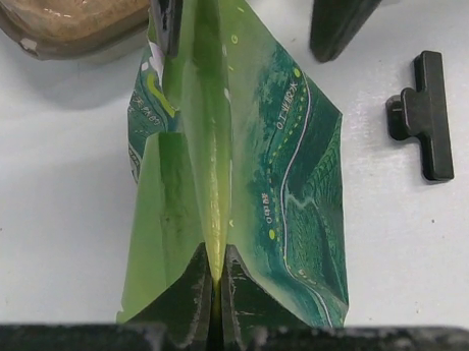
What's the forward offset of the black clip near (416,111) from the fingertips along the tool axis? 15.7 cm
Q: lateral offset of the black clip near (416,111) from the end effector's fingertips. right: 14.8 cm
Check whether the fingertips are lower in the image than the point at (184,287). no
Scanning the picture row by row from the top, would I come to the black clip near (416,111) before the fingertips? yes
